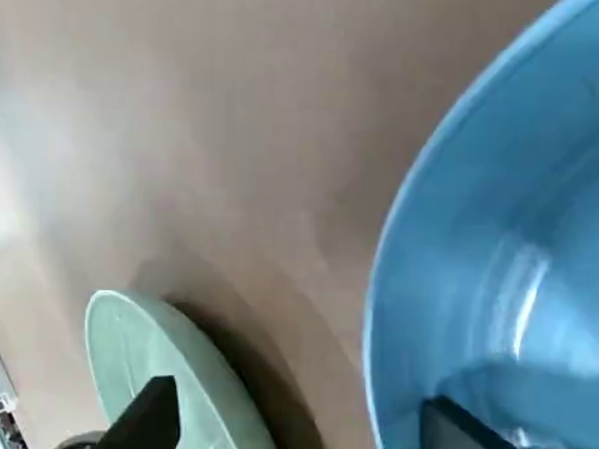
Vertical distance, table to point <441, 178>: 2 cm
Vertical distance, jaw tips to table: 2 cm
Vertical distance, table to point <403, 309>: 2 cm
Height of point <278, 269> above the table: 0 cm
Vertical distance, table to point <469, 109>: 3 cm
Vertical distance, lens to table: 11 cm
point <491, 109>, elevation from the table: 2 cm
